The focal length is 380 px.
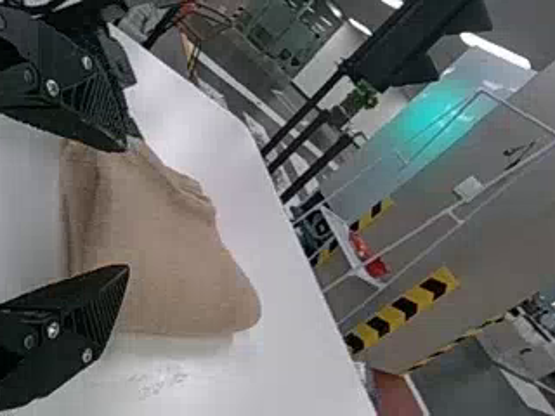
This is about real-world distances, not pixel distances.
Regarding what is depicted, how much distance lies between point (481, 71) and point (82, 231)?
2754 millimetres

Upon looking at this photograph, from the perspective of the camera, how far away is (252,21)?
10136 millimetres

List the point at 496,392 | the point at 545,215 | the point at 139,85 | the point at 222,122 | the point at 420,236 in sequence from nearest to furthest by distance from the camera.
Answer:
the point at 139,85 → the point at 222,122 → the point at 545,215 → the point at 420,236 → the point at 496,392

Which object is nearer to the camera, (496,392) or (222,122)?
(222,122)

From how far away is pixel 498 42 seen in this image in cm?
447.5

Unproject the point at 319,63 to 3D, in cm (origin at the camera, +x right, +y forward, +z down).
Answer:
(123.8, 1111.9, -427.2)

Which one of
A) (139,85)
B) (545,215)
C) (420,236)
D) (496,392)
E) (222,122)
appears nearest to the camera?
(139,85)

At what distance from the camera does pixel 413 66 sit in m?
2.08

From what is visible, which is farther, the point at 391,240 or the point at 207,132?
the point at 391,240

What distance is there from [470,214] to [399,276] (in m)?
0.51

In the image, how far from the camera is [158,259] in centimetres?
31.3

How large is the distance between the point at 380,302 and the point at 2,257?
84.71 inches

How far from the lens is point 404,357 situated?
98.46 inches

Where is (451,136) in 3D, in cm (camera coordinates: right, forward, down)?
(106.9, 235.1, -44.4)

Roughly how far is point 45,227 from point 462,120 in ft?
8.23

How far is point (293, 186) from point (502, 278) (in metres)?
1.28

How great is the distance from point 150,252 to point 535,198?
2.06 metres

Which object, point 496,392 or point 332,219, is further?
point 496,392

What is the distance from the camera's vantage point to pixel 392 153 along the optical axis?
8.537 feet

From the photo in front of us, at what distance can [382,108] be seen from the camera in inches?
404.20

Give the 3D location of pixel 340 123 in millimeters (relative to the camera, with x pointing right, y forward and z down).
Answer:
(1792, 10828, -2405)

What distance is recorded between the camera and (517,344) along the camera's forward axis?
18.974 ft

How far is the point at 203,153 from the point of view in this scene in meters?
0.63
